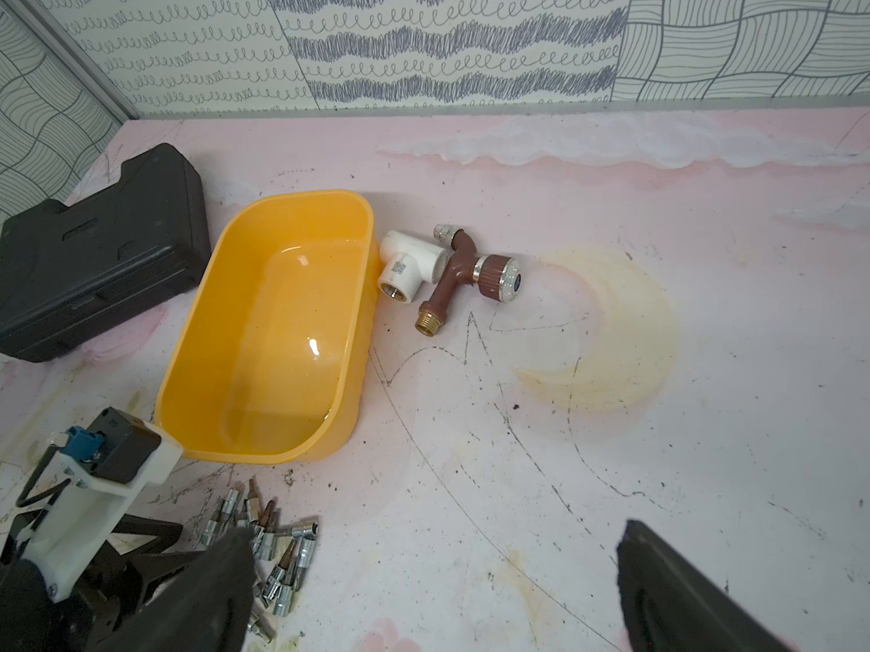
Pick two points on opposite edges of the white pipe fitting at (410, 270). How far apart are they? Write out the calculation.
Real size ≈ 5.3 cm
Edge pixels: (385, 262), (438, 279)
Apparent size = √((438 - 385)² + (279 - 262)²) = 56 px
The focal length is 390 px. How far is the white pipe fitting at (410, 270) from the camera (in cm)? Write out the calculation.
Depth = focal length · real size / apparent size = 390 · 5.3 / 56 = 36.9 cm
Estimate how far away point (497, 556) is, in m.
0.278
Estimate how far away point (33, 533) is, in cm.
22.2
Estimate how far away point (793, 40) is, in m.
0.383
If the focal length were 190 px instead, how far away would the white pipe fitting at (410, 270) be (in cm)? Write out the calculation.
Depth = focal length · real size / apparent size = 190 · 5.3 / 56 = 18.0 cm
